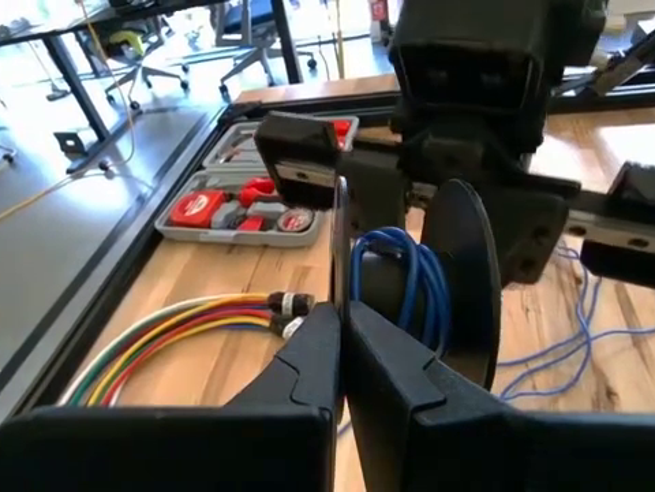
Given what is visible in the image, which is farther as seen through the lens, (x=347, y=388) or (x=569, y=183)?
(x=569, y=183)

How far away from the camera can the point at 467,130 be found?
0.18m

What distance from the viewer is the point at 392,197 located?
187 mm

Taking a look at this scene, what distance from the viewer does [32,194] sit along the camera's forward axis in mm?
2572

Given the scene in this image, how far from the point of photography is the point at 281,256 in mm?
485

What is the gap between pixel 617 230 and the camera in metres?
0.18

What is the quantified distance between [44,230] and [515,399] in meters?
2.54

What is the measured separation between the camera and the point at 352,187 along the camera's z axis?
192 mm

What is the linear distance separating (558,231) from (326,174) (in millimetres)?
101

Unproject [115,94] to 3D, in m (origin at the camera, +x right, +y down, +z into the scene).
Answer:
(-1.712, -1.216, 3.418)

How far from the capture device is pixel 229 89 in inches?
126.54

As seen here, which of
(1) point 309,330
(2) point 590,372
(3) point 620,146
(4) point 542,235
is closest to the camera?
(1) point 309,330

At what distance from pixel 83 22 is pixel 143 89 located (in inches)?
65.73

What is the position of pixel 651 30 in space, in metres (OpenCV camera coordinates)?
(0.419, -0.280, 0.612)

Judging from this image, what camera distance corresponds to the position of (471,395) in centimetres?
6.3

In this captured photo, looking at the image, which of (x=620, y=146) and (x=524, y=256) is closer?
(x=524, y=256)

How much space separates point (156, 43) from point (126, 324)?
3.39 metres

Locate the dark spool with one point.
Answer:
(456, 274)
